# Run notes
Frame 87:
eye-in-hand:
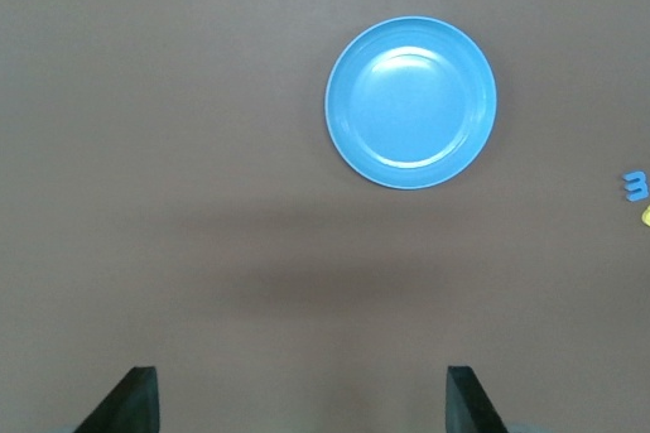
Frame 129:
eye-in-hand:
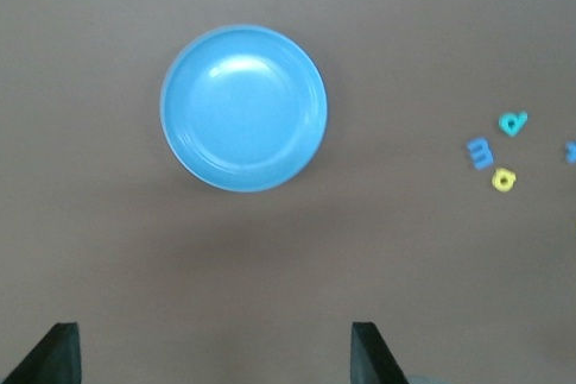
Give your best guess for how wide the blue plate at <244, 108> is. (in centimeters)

20

